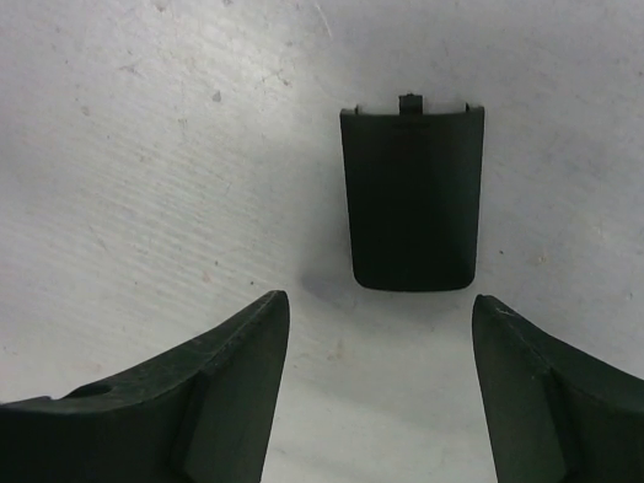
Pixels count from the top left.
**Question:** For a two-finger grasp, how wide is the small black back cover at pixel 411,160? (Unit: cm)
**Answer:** Around 3.7 cm, I'd say.

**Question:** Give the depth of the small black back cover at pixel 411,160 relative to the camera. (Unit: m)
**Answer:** Depth: 0.132 m.

